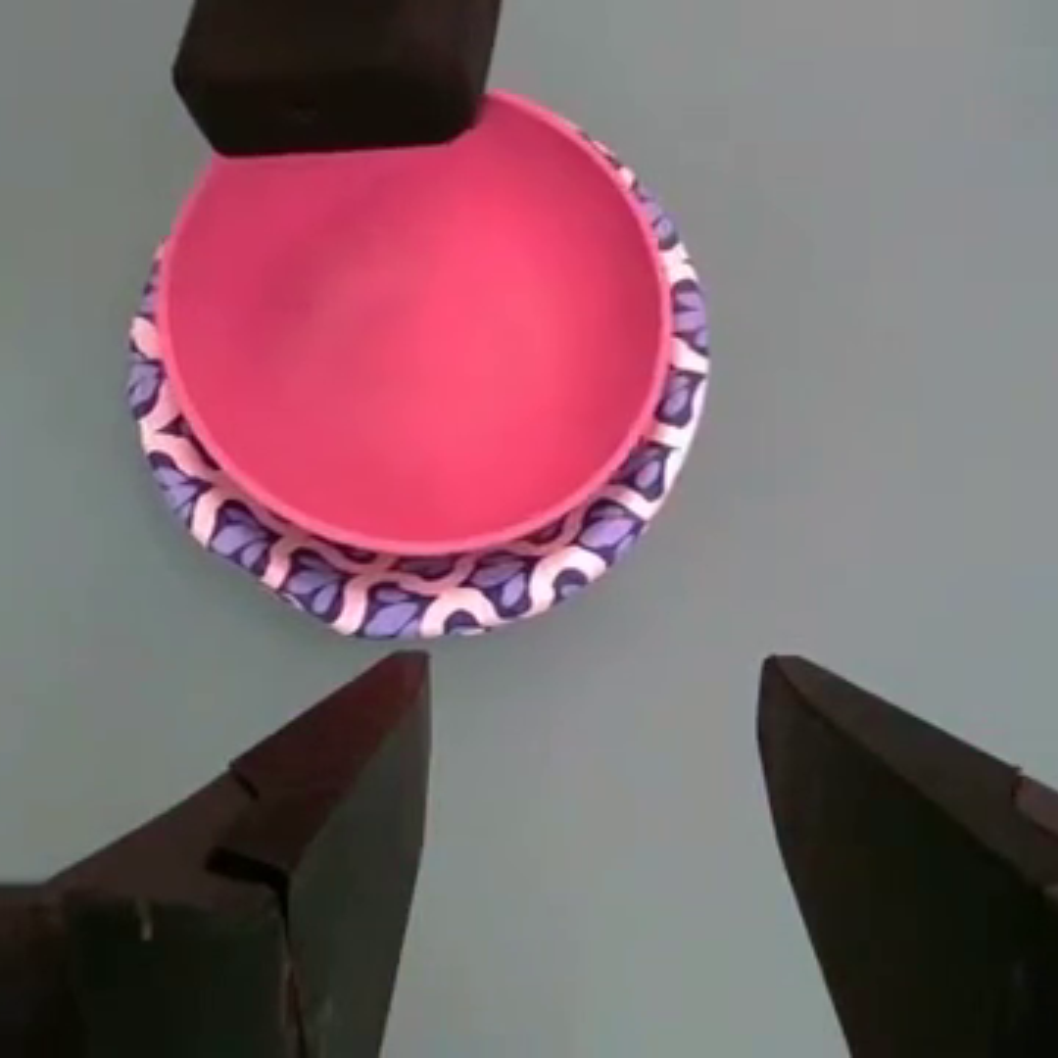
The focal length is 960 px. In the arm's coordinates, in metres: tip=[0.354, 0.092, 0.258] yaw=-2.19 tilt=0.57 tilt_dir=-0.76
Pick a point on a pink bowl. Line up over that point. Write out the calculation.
Pink bowl: pixel (412, 304)
Where the gripper would land: (482, 722)
Gap right in the image ~ -0.026 m
Gap up in the image ~ 0.138 m
Image right, in the arm's axes = (cos(yaw), sin(yaw)) = (cos(-2.19), sin(-2.19)) = (-0.580, -0.814)
Image up, in the arm's axes = (-sin(yaw), cos(yaw)) = (0.814, -0.580)
Move = gap right * image right + gap up * image up = -0.026 * (-0.580, -0.814) + 0.138 * (0.814, -0.580) = (0.127, -0.059) m
Target = tip + move = (0.354, 0.092) + (0.127, -0.059) = (0.481, 0.033) m
Distance to move = sqrt(0.127**2 + (-0.059)**2) = 0.140 m
Lined up before moving (within 0.02 m)? 0.140 >= 0.02, so no
